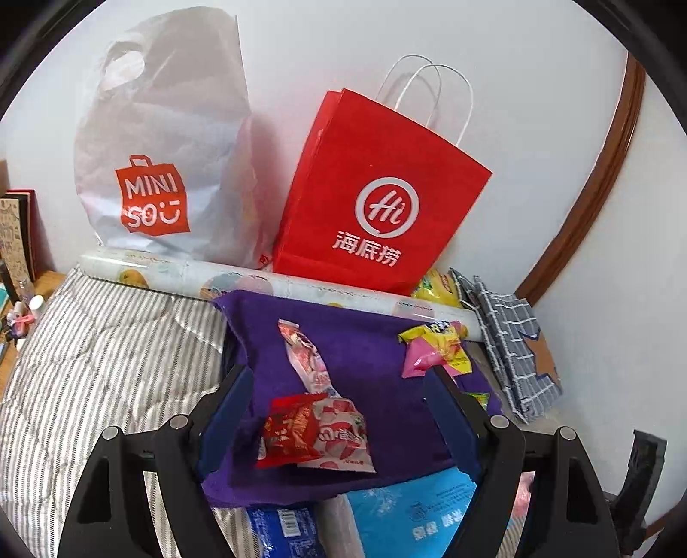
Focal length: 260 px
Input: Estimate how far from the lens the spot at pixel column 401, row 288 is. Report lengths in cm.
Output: roughly 40.7 centimeters
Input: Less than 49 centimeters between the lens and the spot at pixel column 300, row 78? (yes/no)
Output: yes
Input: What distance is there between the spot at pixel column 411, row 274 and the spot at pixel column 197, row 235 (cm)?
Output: roughly 30.2 centimeters
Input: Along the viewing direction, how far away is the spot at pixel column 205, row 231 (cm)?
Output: roughly 25.8 centimeters
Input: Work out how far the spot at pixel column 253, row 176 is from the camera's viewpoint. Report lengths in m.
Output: roughly 0.293 meters
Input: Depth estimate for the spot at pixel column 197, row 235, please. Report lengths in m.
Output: roughly 0.257 meters
